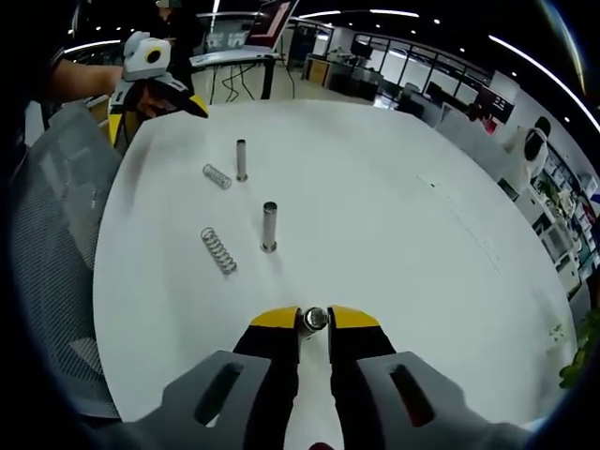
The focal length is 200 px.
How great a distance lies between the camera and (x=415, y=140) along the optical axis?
550 millimetres

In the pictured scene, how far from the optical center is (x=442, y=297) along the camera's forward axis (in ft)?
0.616

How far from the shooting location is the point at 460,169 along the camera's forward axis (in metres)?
0.510

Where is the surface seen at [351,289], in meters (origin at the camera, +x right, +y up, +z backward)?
(0.042, -0.064, -0.182)

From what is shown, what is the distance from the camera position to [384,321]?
0.164 meters

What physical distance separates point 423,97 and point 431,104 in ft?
0.825

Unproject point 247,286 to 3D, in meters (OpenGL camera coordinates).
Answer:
(-0.054, -0.057, -0.167)

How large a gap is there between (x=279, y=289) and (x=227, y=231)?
0.281ft

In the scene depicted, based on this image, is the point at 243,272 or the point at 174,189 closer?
the point at 243,272

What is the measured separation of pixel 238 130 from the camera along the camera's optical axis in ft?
1.187

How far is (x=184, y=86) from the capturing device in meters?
0.216

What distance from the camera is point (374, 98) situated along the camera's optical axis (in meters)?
4.024

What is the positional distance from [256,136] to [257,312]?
12.70 inches

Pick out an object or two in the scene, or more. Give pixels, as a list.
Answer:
- grey chair (57, 235)

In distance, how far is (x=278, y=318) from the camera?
0.091 metres

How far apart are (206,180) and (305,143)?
199mm

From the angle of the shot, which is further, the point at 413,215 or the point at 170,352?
the point at 413,215

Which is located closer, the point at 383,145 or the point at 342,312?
the point at 342,312
